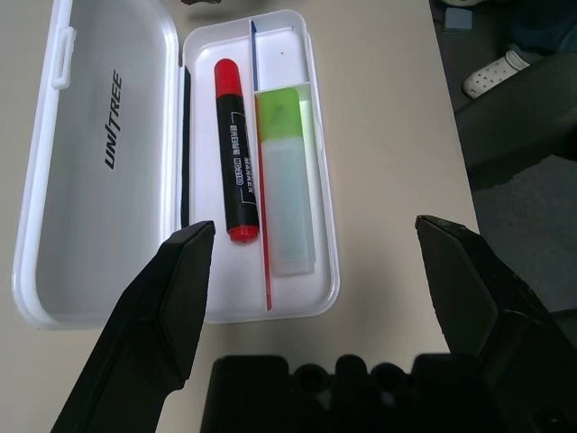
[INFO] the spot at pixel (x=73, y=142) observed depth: 13.9 cm
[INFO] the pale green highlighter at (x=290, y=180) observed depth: 20.3 cm
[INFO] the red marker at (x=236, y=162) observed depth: 20.5 cm
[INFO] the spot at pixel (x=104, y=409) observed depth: 6.4 cm
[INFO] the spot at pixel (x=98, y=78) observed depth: 16.3 cm
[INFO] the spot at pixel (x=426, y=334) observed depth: 17.7 cm
